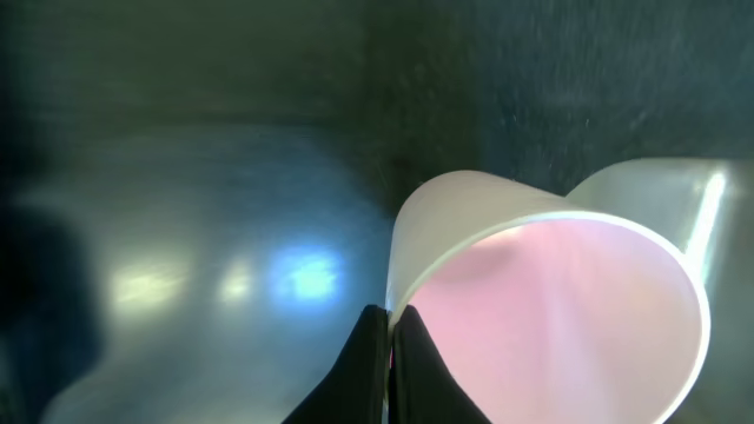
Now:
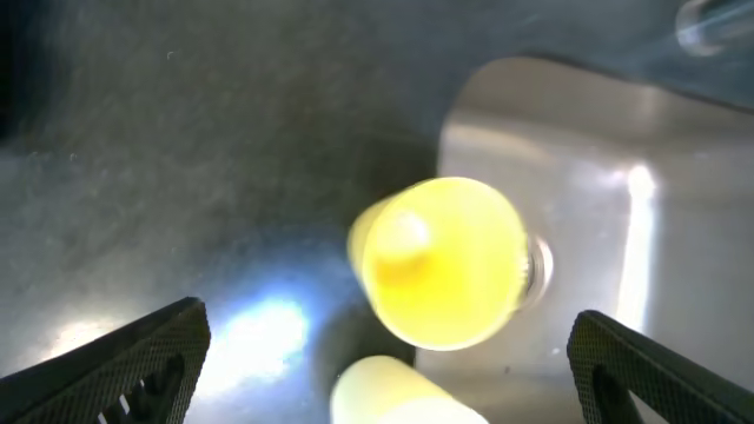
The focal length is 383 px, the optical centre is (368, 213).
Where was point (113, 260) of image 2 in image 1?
out of view
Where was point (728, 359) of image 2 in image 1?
out of view
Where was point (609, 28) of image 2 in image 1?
[733, 86]
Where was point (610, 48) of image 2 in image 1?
[729, 113]
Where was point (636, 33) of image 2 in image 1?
out of view
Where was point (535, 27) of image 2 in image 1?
[634, 114]
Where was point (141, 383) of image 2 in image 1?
on the gripper
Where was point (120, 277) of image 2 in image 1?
out of view
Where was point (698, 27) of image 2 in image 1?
out of view
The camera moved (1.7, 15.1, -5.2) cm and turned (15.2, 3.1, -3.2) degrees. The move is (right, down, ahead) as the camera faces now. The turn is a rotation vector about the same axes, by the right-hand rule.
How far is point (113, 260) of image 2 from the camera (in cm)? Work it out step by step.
Same point in image 1: out of view, so can't triangulate
Estimated depth ≈ 20.0 cm
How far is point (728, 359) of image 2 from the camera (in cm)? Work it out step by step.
Same point in image 1: out of view, so can't triangulate
Estimated depth ≈ 36.4 cm
